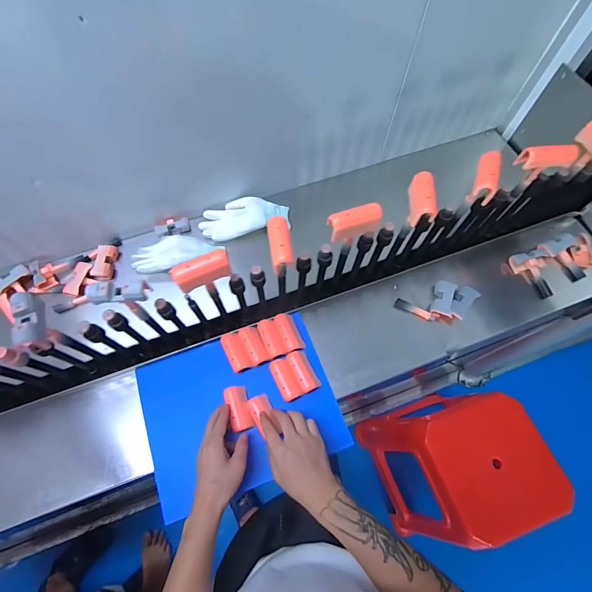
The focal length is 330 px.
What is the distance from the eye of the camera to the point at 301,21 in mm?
592

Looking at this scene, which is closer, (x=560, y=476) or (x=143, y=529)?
(x=560, y=476)

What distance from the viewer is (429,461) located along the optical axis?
890 mm

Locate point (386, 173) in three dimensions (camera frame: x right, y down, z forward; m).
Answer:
(0.245, -0.333, 0.923)

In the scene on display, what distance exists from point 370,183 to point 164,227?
553 millimetres

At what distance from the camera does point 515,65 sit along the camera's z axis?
79.4cm

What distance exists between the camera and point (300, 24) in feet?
1.95

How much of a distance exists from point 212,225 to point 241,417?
0.44 metres

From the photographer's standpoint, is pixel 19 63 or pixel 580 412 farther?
pixel 580 412

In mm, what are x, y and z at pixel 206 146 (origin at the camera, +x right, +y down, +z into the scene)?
(-197, -330, 735)

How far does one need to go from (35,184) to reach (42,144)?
7.2 centimetres

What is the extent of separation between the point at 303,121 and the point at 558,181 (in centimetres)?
50.6

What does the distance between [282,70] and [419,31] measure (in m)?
0.25

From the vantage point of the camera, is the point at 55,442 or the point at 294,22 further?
the point at 55,442

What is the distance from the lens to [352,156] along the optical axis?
0.83 metres

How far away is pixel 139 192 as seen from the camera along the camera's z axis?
74.4 centimetres

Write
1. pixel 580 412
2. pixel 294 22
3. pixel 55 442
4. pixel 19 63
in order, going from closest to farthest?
pixel 19 63
pixel 294 22
pixel 55 442
pixel 580 412

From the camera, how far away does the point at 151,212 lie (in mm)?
776

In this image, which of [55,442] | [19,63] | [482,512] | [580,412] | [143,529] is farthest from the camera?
[580,412]

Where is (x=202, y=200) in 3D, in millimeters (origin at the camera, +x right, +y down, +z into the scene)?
(-225, -229, 802)

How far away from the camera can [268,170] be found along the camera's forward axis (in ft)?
2.58

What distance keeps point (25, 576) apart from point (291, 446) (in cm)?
132.3

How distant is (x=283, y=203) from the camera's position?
852mm
